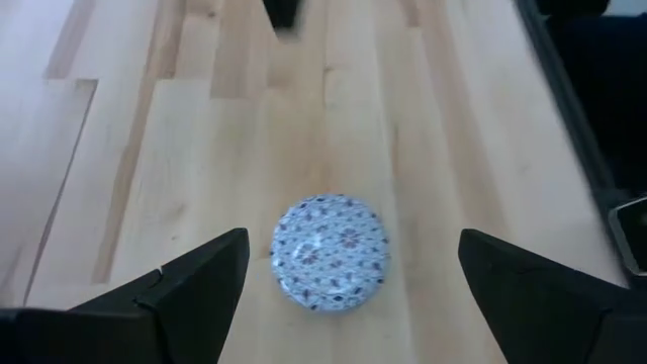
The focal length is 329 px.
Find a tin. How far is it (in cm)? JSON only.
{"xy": [328, 251], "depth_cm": 16.4}
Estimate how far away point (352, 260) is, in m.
0.162
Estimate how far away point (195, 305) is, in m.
0.072
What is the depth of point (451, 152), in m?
0.240
